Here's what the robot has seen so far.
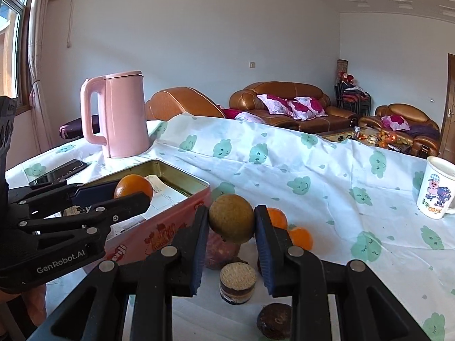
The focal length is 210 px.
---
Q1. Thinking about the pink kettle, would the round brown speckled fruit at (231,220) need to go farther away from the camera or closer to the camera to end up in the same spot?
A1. Farther

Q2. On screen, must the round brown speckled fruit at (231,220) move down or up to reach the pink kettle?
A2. Up

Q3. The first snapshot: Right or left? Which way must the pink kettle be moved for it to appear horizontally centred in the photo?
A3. Right

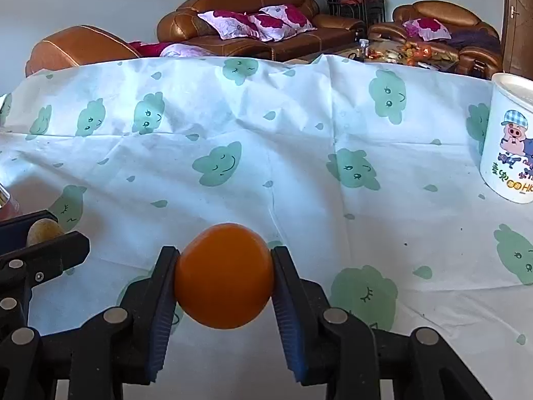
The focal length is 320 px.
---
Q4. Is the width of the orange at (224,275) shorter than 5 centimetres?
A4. Yes

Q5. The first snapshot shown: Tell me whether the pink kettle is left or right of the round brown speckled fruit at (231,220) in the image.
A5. Left

